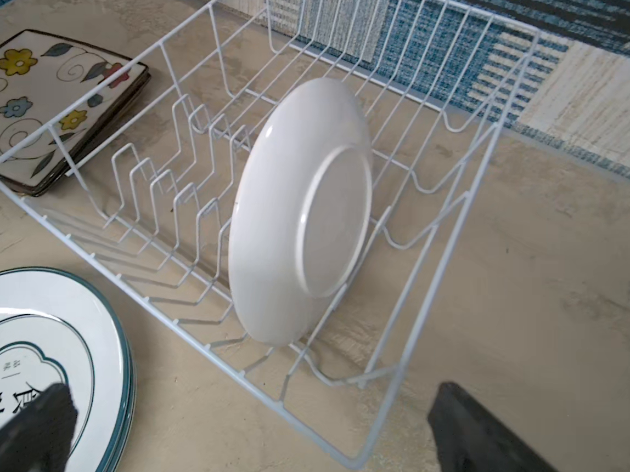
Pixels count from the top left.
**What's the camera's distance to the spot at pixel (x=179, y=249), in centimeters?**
37.1cm

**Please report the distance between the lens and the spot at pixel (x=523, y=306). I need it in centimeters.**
40.0cm

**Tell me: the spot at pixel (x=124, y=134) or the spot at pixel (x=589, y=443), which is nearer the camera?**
The spot at pixel (x=589, y=443)

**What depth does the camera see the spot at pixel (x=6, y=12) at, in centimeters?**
51.4cm

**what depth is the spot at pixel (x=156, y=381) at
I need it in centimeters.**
31.4cm

